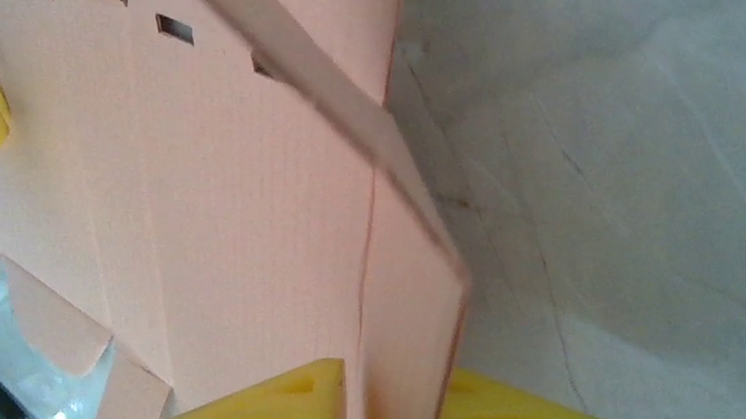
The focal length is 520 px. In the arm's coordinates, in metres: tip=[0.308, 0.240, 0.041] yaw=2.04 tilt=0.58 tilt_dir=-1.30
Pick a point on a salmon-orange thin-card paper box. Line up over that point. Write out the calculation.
Salmon-orange thin-card paper box: pixel (204, 195)
Spot straight below the gripper: (446, 306)
Offset right in the image ~ -0.076 m
Offset up in the image ~ 0.013 m
Image right, in the arm's axes = (cos(yaw), sin(yaw)) = (cos(2.04), sin(2.04)) = (-0.452, 0.892)
Image up, in the arm's axes = (-sin(yaw), cos(yaw)) = (-0.892, -0.452)
Move = offset right * image right + offset up * image up = -0.076 * (-0.452, 0.892) + 0.013 * (-0.892, -0.452) = (0.023, -0.074) m
Goal = tip + move = (0.308, 0.240) + (0.023, -0.074) = (0.331, 0.166) m
Length of the move = sqrt(0.023**2 + (-0.074)**2) = 0.077 m
Lined up to begin with (within 0.02 m)? 0.077 >= 0.02, so no
